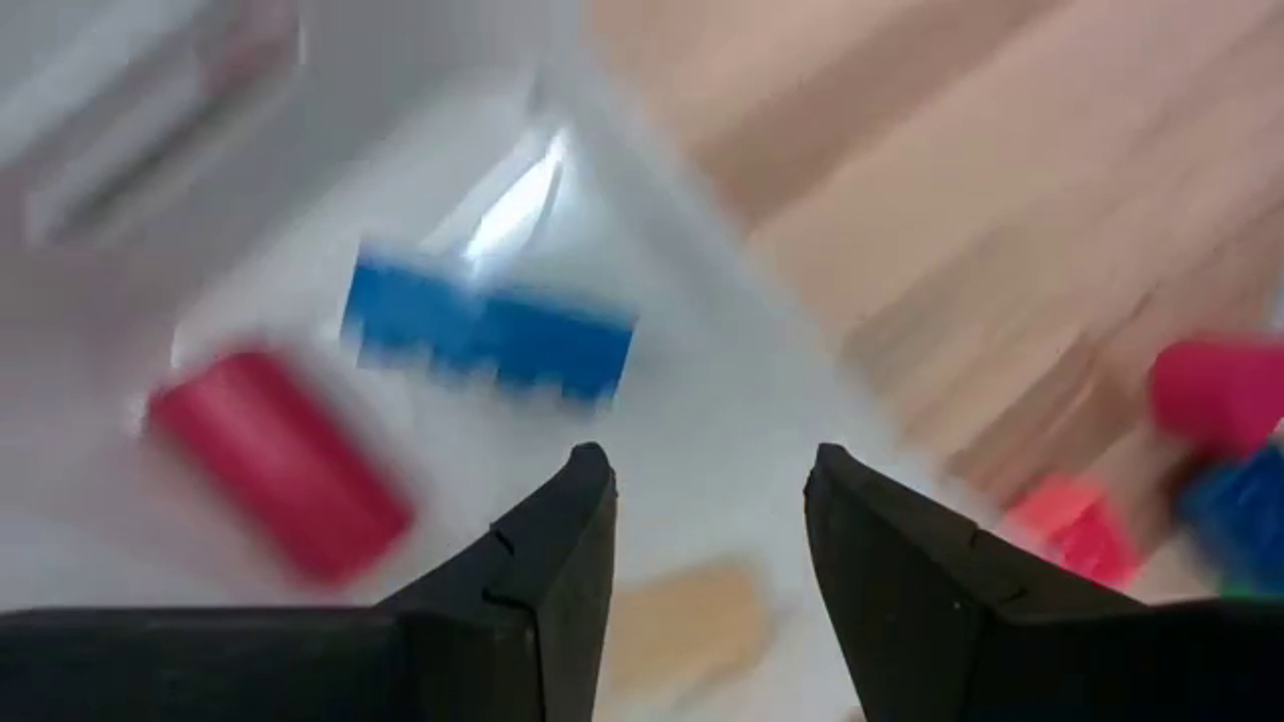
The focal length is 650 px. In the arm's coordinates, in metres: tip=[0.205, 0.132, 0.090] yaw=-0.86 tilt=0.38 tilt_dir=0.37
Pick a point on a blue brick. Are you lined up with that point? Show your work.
Blue brick: pixel (488, 325)
Spot straight below the gripper: (646, 432)
Offset right in the picture ~ -0.042 m
Offset up in the picture ~ 0.029 m
Picture right, in the arm's axes = (cos(yaw), sin(yaw)) = (cos(-0.86), sin(-0.86)) = (0.652, -0.758)
Picture up, in the arm's axes = (-sin(yaw), cos(yaw)) = (0.758, 0.652)
Move = offset right * picture right + offset up * picture up = -0.042 * (0.652, -0.758) + 0.029 * (0.758, 0.652) = (-0.005, 0.051) m
New position = tip + move = (0.205, 0.132) + (-0.005, 0.051) = (0.200, 0.183) m
Distance to move = sqrt((-0.005)**2 + 0.051**2) = 0.051 m
Lined up (within 0.02 m)? 0.051 >= 0.02, so no
